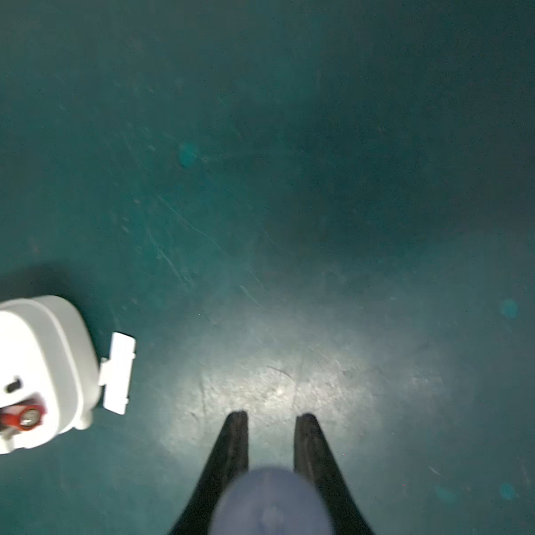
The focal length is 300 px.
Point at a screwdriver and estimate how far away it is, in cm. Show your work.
Position in the image: (270, 505)
Edges: (218, 501), (323, 501)
Size in the image = 323 − 218 = 105 px
True size ≈ 2.0 cm
Depth = focal length × true size / size in the image = 300 × 2.0 / 105 = 5.7 cm
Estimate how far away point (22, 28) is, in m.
0.221
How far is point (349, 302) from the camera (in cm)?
19.1
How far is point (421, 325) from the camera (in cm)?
18.4
